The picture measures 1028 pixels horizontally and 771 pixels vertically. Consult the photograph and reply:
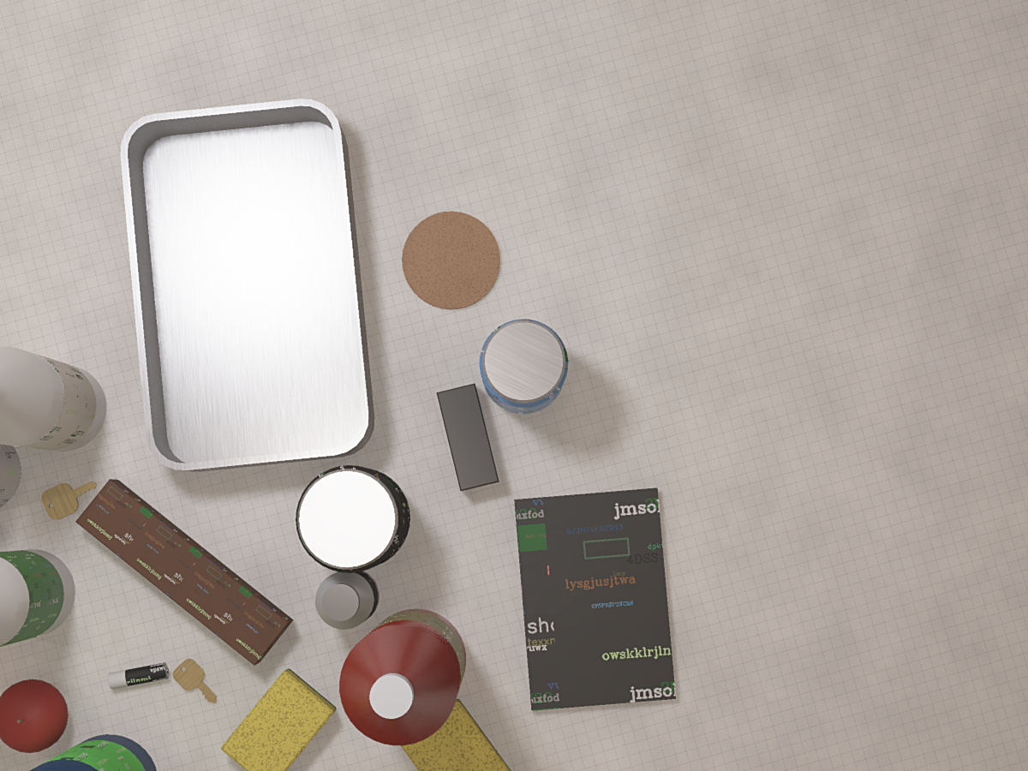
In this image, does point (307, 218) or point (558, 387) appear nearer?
point (558, 387)

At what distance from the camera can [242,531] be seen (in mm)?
1590

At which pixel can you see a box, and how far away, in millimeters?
(184, 570), 1552 millimeters

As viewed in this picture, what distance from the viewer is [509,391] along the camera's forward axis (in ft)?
4.81

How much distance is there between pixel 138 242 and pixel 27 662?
37.9 centimetres

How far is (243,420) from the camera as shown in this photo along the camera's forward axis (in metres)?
1.59

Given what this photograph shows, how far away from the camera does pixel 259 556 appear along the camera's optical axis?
1.59m

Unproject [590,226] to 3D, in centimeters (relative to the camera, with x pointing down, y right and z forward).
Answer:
(-14.0, 6.8, 160.7)

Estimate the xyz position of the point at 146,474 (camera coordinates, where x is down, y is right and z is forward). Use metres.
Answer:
(0.078, -0.321, 1.593)

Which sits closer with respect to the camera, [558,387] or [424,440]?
[558,387]

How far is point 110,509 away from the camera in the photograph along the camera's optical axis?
155.6 cm

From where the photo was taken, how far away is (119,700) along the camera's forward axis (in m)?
1.58

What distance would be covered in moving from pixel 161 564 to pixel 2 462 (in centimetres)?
15.8

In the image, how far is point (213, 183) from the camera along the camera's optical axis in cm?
160.7

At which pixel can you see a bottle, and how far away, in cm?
(347, 599), 148.0 cm

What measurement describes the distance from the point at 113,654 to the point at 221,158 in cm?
44.4

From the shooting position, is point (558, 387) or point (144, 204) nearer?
point (558, 387)

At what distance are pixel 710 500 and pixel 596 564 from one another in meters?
0.12

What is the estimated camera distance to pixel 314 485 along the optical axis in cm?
146.6
